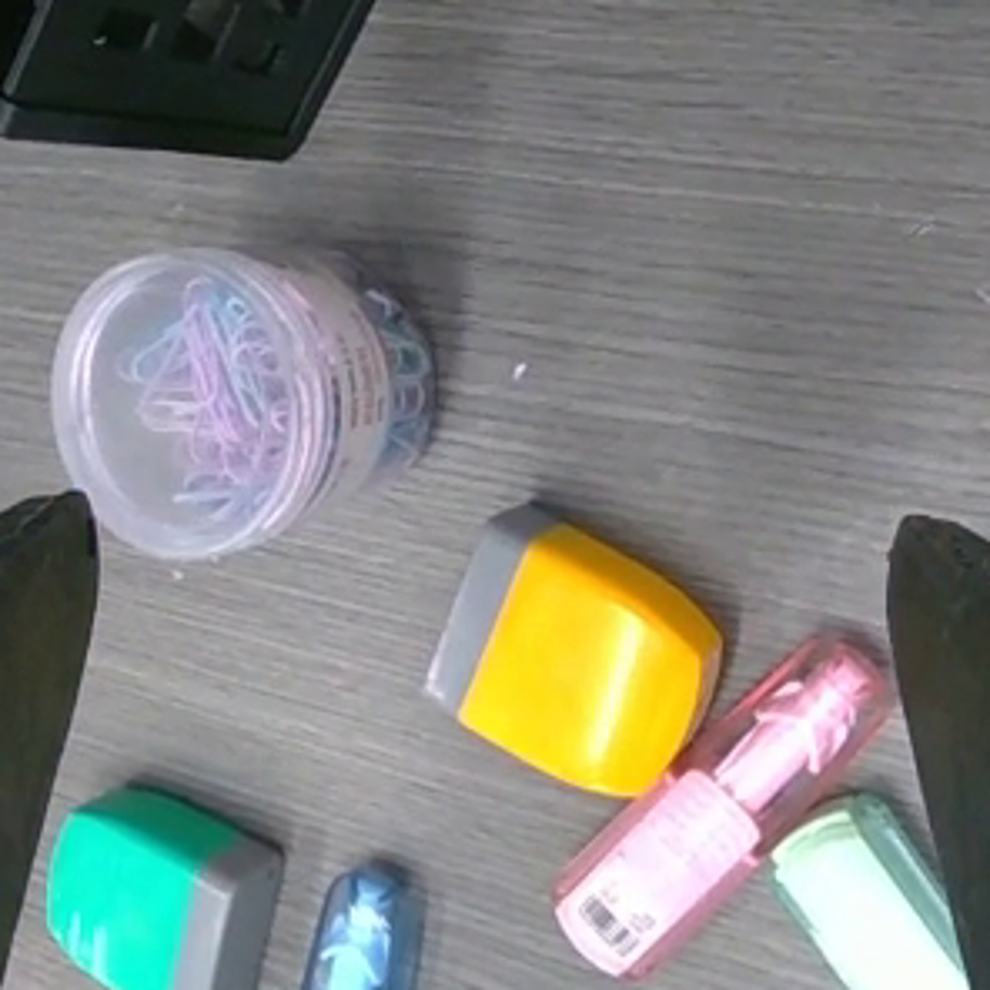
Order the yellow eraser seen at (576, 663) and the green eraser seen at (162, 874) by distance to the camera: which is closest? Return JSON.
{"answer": "yellow eraser"}
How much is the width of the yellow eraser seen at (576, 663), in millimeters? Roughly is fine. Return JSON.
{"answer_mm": 53}
